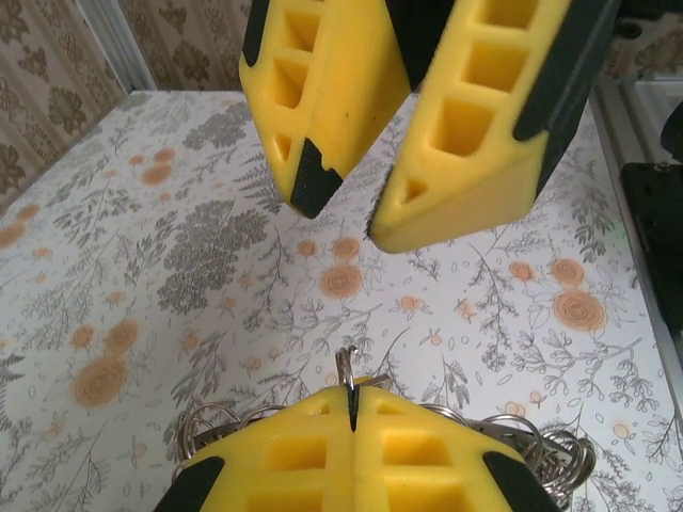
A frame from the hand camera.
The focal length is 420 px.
> Range to the point at x=628, y=450 (mm)? Leave out the unit.
268
> Say how far the point at x=59, y=496 is from the point at x=25, y=307. I need it in mm. Leave out the unit.
203
> Estimate how far from the lens the point at x=25, y=307 is. I need it in mm. Leave out the unit.
405
> How far does the point at x=564, y=492 sit from the point at x=348, y=112 (mm)? Leave out the unit.
267
> Would you say the point at x=348, y=112 is behind the point at x=59, y=496, depth-wise, from the camera's view? (Y/N)
N.
> how far between the point at x=442, y=22 and the point at x=628, y=450
I need it in mm. Leave out the unit.
288
> Along the viewing direction, how far away is the point at x=442, y=22 (mm)? Leave out the unit.
132
> Determine whether the point at x=493, y=444 is located at a distance greater than 30 mm from the camera. (Y/N)
Y.
